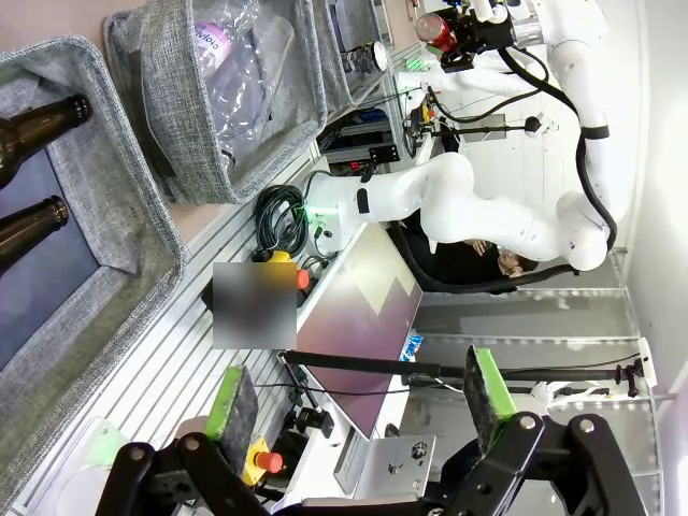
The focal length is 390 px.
Operator: Please identify which of the spot at (371, 215) and the spot at (118, 376) is nearest the camera.
Robot: the spot at (118, 376)
Operator: So which is further, the spot at (655, 219) or the spot at (346, 463)?
Robot: the spot at (655, 219)
Operator: What is the distance between the camera and the spot at (83, 232) in inches?
Robot: ~11.2 inches
Operator: The spot at (132, 402) and the spot at (183, 473): which is further from the camera?
Robot: the spot at (132, 402)
